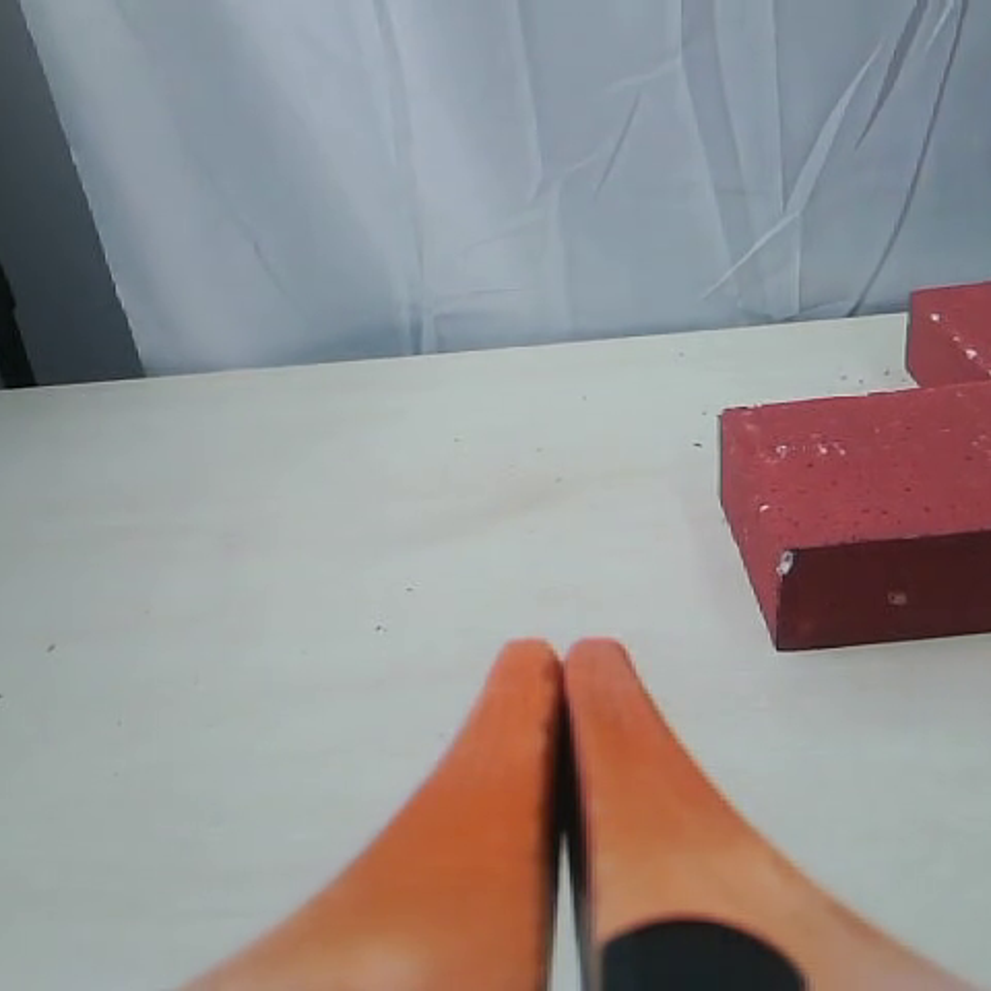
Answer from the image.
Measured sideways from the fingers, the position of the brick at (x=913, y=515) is 139 millimeters to the right.
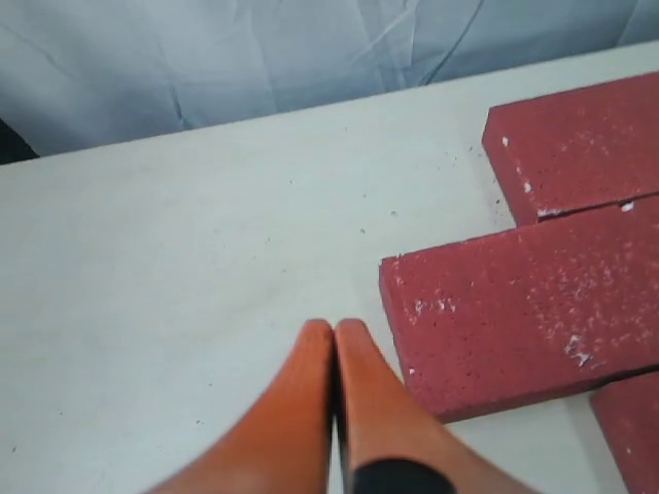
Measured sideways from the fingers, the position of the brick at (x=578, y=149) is 210 millimeters to the right.
